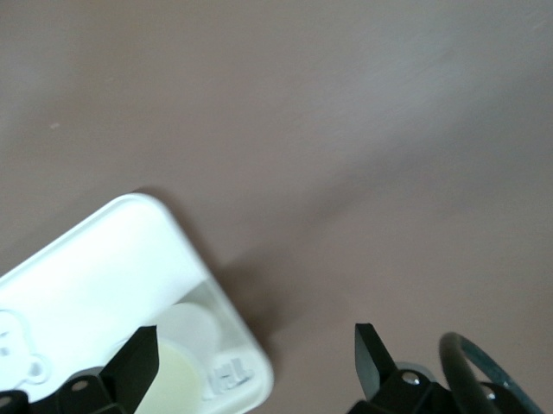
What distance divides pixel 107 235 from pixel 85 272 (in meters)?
0.042

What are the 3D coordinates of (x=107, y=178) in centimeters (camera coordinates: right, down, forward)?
(-15.0, -2.6, 29.1)

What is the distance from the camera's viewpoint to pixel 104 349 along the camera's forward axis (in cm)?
30.7

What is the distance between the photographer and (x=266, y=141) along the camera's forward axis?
0.276 metres

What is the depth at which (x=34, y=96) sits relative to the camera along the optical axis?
0.946 feet

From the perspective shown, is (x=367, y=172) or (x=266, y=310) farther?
(x=266, y=310)

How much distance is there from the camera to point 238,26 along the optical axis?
0.267 meters

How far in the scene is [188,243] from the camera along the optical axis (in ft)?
0.946

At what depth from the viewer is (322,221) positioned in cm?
28.0

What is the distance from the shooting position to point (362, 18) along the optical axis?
0.259 metres

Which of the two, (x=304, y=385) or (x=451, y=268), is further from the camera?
(x=304, y=385)

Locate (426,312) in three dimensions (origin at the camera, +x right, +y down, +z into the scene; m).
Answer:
(0.125, 0.089, 0.281)

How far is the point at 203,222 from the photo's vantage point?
28.9 centimetres

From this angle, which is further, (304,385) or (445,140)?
(304,385)

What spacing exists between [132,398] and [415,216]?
0.764ft

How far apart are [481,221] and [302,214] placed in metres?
0.145

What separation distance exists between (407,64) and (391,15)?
3.9cm
